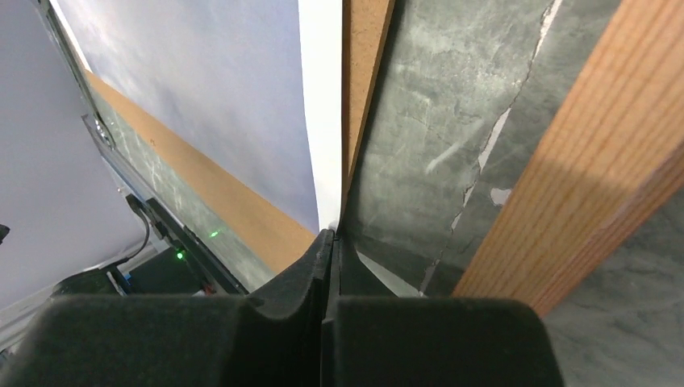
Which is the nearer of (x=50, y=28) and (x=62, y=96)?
(x=50, y=28)

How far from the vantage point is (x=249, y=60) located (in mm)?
124

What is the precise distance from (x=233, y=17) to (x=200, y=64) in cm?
4.3

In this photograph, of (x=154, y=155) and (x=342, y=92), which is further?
(x=154, y=155)

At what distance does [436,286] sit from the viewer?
125 mm

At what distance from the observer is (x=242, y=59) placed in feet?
0.416

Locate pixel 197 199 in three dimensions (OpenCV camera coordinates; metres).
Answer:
(-0.128, 0.007, 0.295)

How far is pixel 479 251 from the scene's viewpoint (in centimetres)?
7.5

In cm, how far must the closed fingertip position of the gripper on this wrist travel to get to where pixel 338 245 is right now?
2.9

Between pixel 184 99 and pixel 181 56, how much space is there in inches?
1.21

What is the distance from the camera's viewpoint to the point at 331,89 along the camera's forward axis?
102 millimetres

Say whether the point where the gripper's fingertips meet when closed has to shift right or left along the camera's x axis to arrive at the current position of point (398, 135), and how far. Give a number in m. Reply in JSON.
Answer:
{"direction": "right", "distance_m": 0.020}

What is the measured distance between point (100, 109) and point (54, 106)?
0.134 m

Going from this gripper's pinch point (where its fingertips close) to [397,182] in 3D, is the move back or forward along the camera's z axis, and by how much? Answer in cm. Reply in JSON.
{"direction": "back", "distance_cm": 3.8}

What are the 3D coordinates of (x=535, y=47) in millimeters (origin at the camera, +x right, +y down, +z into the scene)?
(35, -27, 66)

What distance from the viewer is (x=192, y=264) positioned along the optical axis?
38.2 centimetres

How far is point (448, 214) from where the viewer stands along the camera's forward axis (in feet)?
0.338

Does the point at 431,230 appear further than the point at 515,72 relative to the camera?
Yes

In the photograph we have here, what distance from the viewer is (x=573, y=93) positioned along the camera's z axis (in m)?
0.048

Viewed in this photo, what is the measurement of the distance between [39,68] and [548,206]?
587mm

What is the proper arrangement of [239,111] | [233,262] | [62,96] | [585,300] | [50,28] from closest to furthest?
[585,300] < [239,111] < [233,262] < [50,28] < [62,96]

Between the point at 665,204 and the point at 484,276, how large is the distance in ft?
0.117

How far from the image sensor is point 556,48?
6.3 centimetres

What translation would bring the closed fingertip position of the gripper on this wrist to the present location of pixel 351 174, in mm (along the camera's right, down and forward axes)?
(7, -25, -27)

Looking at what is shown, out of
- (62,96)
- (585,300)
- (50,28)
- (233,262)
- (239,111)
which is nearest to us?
(585,300)

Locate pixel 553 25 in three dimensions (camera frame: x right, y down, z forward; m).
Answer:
(0.037, -0.030, 0.062)

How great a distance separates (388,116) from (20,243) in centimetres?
69.1
